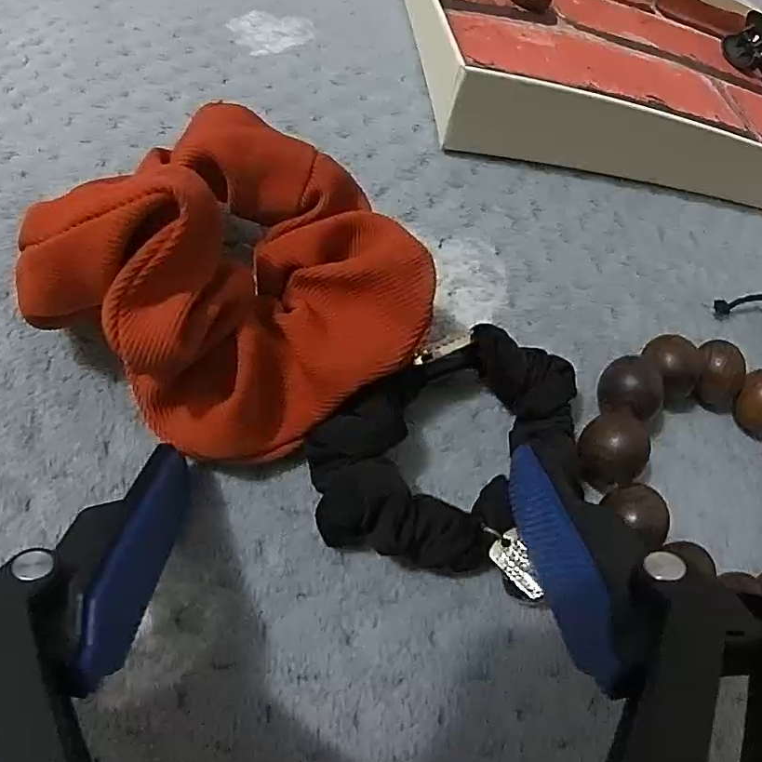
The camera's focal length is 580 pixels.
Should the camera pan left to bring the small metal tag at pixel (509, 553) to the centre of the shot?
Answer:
No
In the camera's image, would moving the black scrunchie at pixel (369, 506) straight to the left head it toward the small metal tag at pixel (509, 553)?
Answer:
No
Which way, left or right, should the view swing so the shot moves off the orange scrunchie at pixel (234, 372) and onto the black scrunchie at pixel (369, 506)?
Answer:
Right
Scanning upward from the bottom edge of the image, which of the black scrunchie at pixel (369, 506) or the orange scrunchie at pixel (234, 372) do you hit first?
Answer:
The black scrunchie
